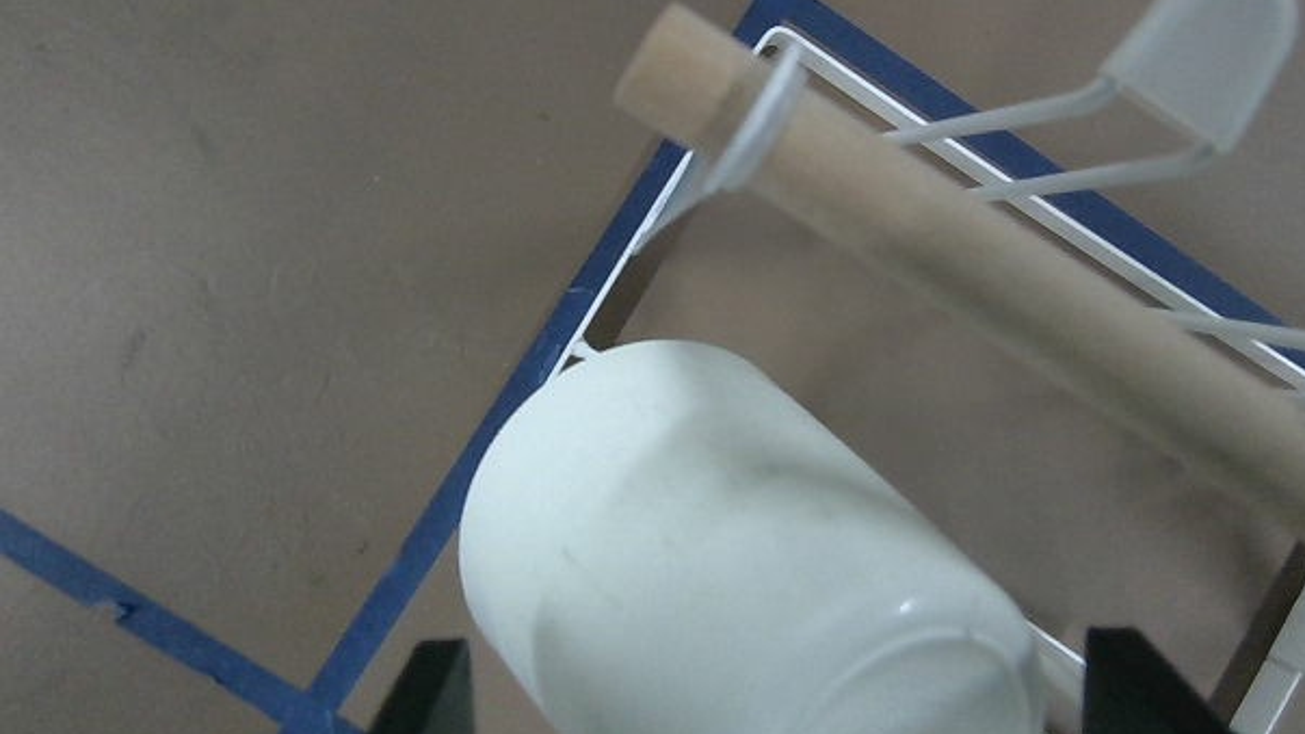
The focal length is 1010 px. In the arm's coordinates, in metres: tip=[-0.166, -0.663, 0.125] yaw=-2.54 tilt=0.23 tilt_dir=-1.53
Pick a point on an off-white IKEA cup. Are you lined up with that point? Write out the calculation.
Off-white IKEA cup: pixel (734, 620)
Where the gripper would land: (770, 656)
Offset right in the picture ≈ -0.010 m
Offset up in the picture ≈ 0.013 m
Picture right, in the arm's axes = (cos(yaw), sin(yaw)) = (cos(-2.54), sin(-2.54)) = (-0.824, -0.566)
Picture up, in the arm's axes = (-sin(yaw), cos(yaw)) = (0.566, -0.824)
Move = offset right × picture right + offset up × picture up = -0.010 × (-0.824, -0.566) + 0.013 × (0.566, -0.824) = (0.016, -0.005) m
New position = tip + move = (-0.166, -0.663) + (0.016, -0.005) = (-0.150, -0.668) m
Length of the move = √(0.016² + (-0.005)²) = 0.017 m
Lined up (within 0.02 m)? 0.017 < 0.02, so yes
